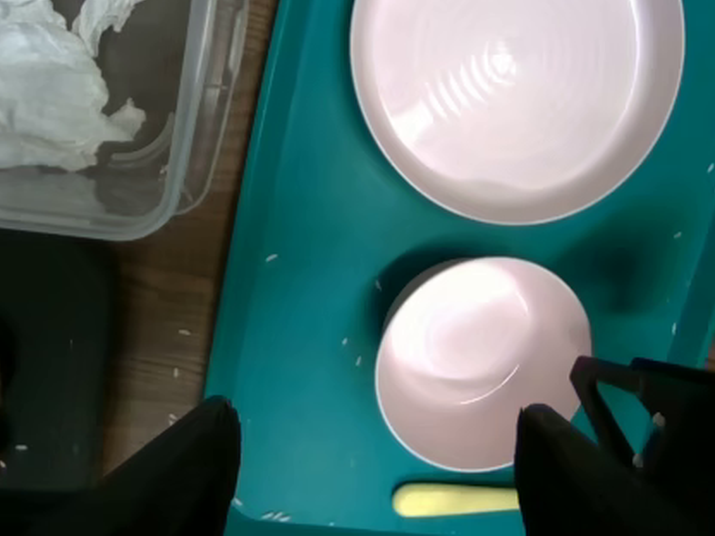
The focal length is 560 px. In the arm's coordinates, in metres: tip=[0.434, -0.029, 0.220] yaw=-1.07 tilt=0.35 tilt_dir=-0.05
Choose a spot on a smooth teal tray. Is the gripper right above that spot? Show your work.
Smooth teal tray: pixel (341, 234)
Where the gripper would land: (302, 226)
Error right in the picture ≈ 0.021 m
Error up in the picture ≈ -0.005 m
Picture right, in the arm's axes = (cos(yaw), sin(yaw)) = (cos(-1.07), sin(-1.07)) = (0.480, -0.877)
Picture up, in the arm's axes = (-sin(yaw), cos(yaw)) = (0.877, 0.480)
Move = error right * picture right + error up * picture up = 0.021 * (0.480, -0.877) + (-0.005) * (0.877, 0.480) = (0.006, -0.021) m
New position = tip + move = (0.434, -0.029) + (0.006, -0.021) = (0.440, -0.050) m
Distance to move = sqrt(0.006^2 + (-0.021)^2) = 0.022 m
Lined up (within 0.02 m)? 0.022 >= 0.02, so no
